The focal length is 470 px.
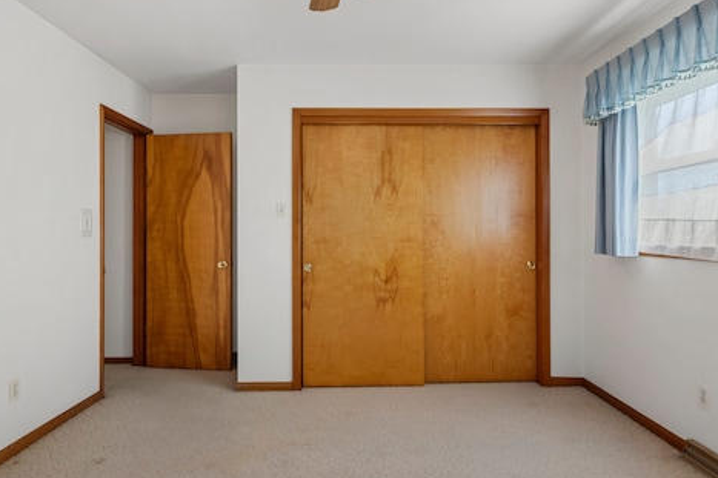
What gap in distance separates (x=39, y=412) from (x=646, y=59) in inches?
156

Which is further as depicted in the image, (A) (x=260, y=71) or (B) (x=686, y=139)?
(A) (x=260, y=71)

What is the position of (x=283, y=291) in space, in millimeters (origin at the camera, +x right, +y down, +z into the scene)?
(-570, 401, 3513)

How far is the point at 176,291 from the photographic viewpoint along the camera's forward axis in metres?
4.05

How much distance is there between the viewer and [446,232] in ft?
12.0

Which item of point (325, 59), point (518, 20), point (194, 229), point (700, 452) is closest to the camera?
point (700, 452)

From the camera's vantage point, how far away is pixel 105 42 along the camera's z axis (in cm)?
310

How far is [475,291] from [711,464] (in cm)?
179

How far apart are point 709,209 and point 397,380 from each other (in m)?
2.29

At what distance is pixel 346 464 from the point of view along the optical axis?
2326 millimetres

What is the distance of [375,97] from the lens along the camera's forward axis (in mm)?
3540

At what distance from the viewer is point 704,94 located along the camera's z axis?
2.31 metres

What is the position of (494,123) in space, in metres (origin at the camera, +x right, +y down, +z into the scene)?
(1.05, -0.88, 3.62)

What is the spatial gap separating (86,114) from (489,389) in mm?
3476

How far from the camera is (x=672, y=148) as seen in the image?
252 centimetres

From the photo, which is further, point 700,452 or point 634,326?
point 634,326

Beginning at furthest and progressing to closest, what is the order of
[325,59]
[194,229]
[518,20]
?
1. [194,229]
2. [325,59]
3. [518,20]

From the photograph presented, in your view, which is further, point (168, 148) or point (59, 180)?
point (168, 148)

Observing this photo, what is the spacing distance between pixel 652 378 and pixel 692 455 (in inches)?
19.7

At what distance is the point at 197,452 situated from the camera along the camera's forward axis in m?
2.47

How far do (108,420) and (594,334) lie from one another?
3.39 meters

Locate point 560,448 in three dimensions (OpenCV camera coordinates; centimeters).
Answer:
(110, 115, 250)

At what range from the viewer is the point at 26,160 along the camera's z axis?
2637 millimetres
